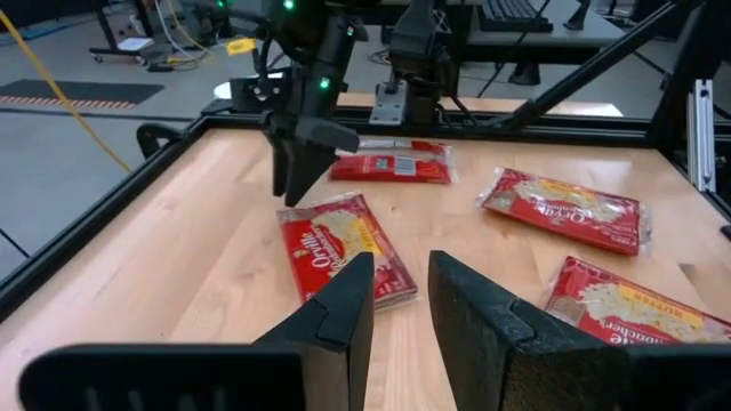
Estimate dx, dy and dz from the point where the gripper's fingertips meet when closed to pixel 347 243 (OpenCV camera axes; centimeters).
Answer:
(-3.1, 1.7, 27.5)

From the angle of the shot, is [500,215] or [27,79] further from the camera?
[27,79]

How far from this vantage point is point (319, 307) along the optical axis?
71 millimetres

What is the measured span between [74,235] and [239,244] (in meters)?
0.178

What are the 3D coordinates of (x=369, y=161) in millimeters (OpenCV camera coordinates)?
(1, -65, 510)

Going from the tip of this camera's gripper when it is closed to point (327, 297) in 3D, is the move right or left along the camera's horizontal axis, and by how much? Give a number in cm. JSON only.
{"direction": "left", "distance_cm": 1.9}

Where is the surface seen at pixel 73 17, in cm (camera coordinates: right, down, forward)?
(-397.3, -258.3, 493.9)

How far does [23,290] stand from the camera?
0.348 m

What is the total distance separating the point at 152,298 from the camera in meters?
0.348

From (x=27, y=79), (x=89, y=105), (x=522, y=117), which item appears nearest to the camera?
(x=522, y=117)

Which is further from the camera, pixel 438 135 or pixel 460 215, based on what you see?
pixel 438 135

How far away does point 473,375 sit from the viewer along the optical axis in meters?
0.073

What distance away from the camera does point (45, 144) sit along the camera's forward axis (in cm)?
237.6

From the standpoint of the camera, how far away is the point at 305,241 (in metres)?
0.387

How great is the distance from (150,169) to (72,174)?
82.65 inches

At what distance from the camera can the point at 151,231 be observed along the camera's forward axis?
0.424 m

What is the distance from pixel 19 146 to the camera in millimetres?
2353

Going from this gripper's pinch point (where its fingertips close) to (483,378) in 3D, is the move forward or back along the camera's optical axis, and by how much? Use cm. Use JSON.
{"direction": "back", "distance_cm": 4.2}

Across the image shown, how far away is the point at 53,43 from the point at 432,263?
588.0 cm

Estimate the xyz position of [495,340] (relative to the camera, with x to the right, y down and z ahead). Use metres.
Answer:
(0.021, 0.022, 0.062)

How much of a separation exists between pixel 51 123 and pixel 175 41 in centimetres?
161.3

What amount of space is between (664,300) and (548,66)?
319.9 cm

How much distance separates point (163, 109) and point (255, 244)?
114.74 inches

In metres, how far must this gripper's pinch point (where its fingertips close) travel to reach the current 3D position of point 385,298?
0.227

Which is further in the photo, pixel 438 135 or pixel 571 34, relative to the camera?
pixel 571 34

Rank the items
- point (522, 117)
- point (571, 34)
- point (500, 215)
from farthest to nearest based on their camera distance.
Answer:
point (571, 34) > point (522, 117) > point (500, 215)

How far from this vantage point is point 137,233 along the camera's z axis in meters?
0.421
